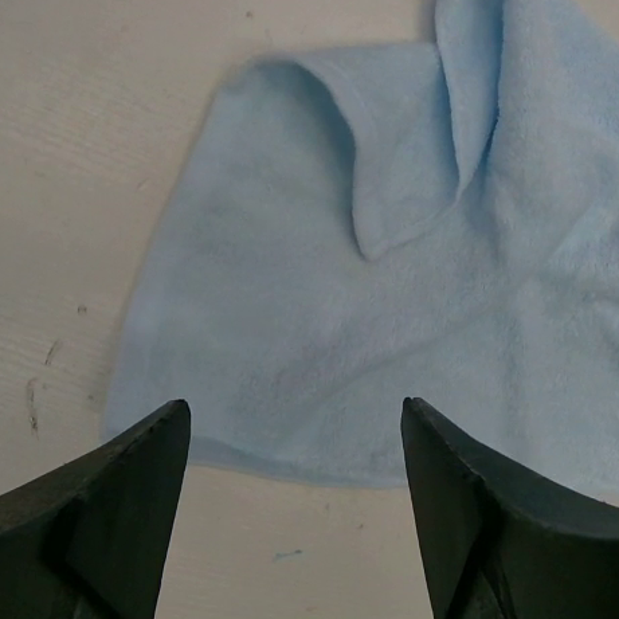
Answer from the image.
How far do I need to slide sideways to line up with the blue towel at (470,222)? Right 8.8 centimeters.
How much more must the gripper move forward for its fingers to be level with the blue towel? 14.7 centimeters.
